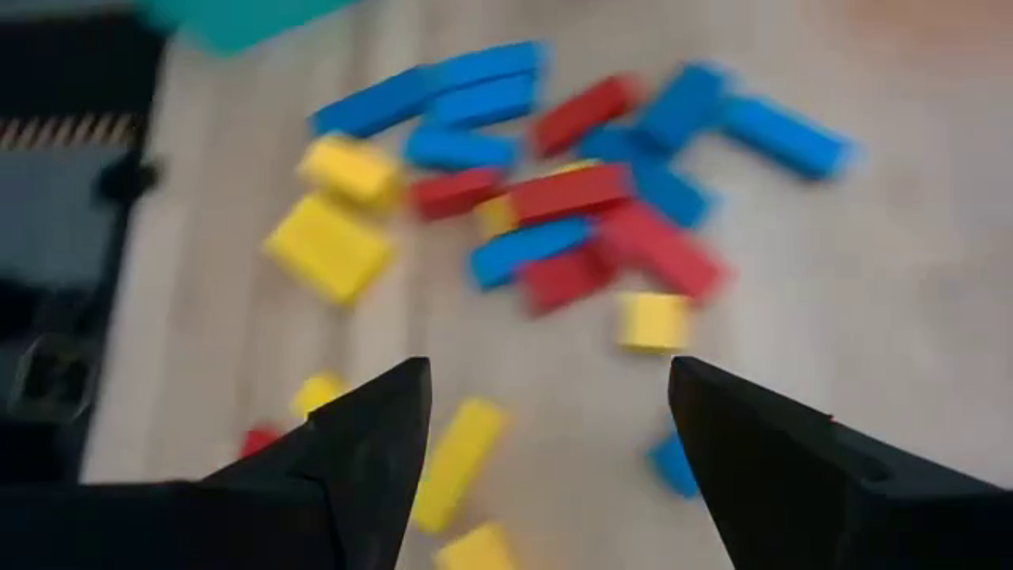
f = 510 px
Whats the length of the blue block at (765, 125)
A: 0.050 m B: 0.078 m
Answer: B
Would the blue block at (765, 125) go between two walls 0.046 m apart?
A: No B: Yes
Answer: B
